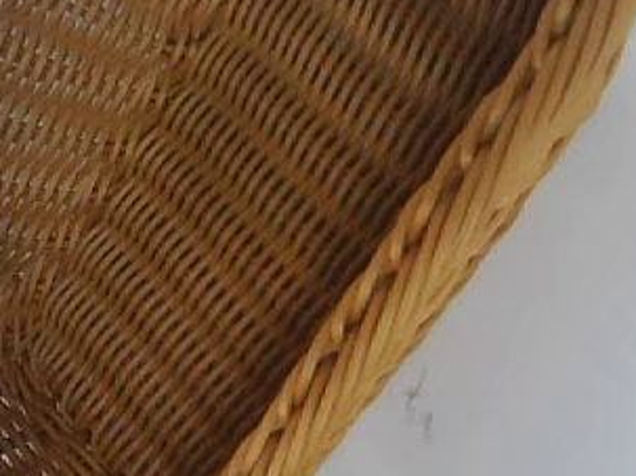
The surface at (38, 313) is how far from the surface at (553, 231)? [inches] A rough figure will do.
Best guess: 7 in.
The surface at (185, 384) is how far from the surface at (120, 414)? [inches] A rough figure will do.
Best guess: 1 in.
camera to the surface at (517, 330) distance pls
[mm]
Looks like 293 mm.
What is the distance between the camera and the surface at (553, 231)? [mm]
The surface at (553, 231) sits about 291 mm away.
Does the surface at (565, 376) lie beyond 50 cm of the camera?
No.
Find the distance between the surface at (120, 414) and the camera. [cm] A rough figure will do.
I'd estimate 36 cm.
